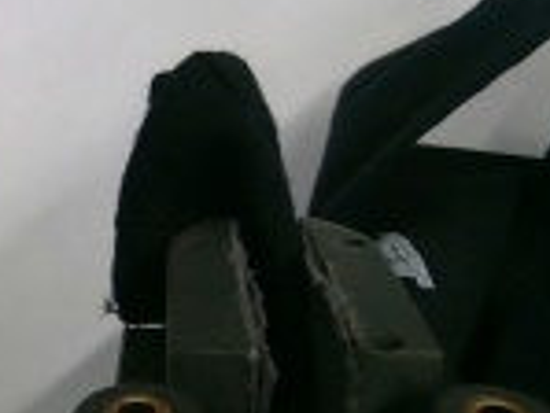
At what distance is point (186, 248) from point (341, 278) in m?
0.019

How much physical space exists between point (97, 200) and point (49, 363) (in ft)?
0.170

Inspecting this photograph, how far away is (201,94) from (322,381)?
0.037 metres

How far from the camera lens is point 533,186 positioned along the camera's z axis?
0.843 feet

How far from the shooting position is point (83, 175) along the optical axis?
23.2cm

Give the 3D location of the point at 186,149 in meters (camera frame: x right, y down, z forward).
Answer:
(-0.011, -0.007, 0.099)

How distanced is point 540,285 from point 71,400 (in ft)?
0.441

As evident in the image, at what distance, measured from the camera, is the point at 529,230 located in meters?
0.248

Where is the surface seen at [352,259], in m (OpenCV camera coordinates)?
(0.009, 0.007, 0.100)

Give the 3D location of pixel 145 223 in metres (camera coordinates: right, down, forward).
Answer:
(-0.016, 0.002, 0.100)

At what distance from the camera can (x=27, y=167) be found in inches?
9.04

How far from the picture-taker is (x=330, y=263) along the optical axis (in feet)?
0.321

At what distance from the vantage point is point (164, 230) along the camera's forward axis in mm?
101

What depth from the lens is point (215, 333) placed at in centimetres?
8.2

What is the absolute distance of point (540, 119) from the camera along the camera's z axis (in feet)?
0.933

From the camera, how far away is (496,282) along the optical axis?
0.233 m

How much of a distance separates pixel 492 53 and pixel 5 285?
0.134m
